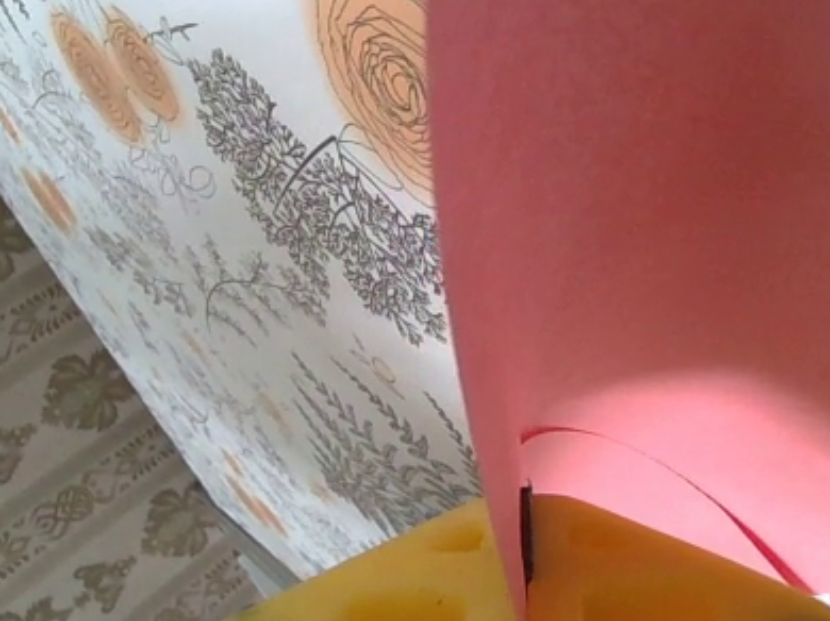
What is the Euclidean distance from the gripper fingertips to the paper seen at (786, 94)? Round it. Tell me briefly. Around 0.06 m, I'd say.
